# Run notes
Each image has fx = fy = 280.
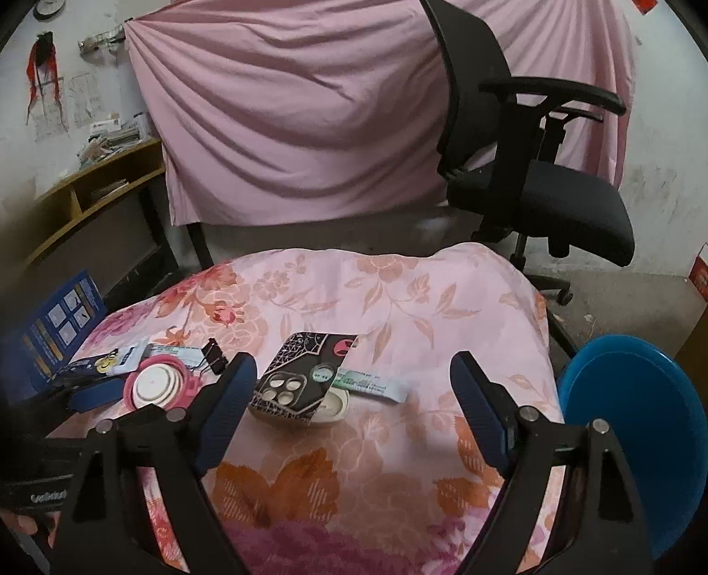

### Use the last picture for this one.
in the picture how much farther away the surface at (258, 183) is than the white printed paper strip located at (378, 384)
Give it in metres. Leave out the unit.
0.770

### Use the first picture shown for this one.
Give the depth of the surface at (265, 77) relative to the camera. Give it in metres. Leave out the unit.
0.705

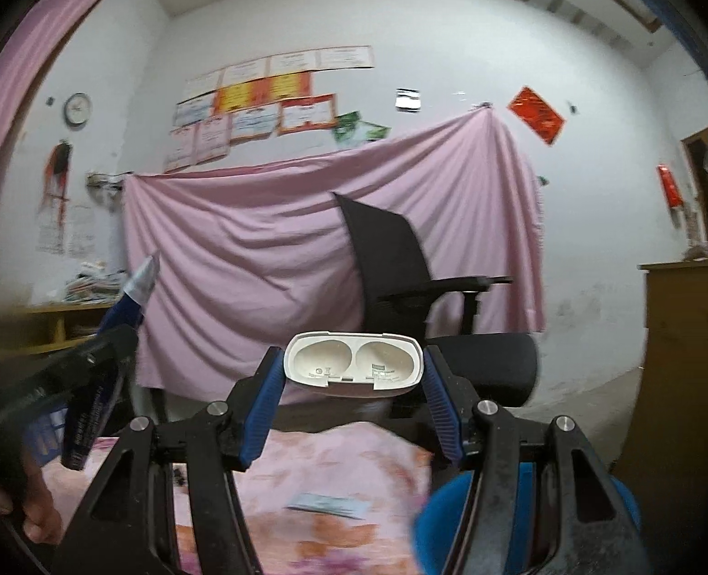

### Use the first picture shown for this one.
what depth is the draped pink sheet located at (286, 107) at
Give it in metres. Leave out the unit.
0.766

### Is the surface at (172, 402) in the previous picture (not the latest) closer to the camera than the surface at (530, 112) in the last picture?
yep

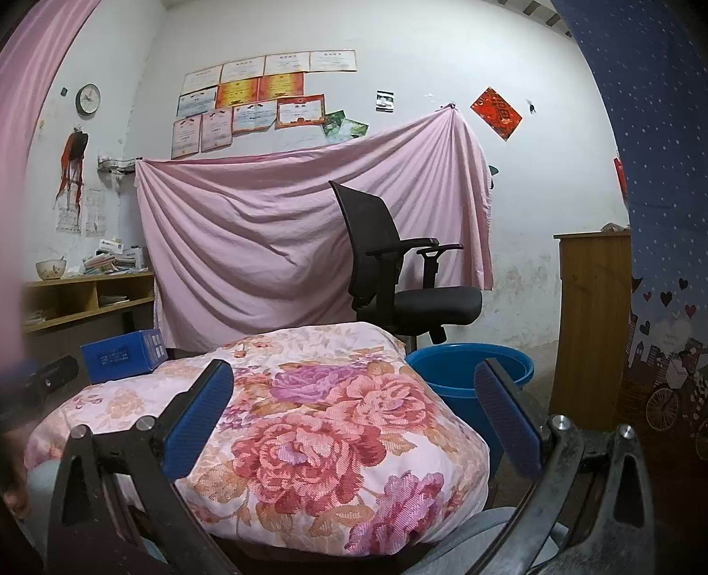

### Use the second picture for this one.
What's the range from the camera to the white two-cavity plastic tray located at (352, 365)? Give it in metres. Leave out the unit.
0.106

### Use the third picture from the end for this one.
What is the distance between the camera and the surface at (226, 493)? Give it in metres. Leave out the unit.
0.109

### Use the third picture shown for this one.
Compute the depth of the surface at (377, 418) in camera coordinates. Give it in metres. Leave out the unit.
0.271

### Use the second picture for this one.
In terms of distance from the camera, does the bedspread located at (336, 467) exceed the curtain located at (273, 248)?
nope

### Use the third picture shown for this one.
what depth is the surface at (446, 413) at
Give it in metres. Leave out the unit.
0.302

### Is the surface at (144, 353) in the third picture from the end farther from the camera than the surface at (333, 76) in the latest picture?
nope

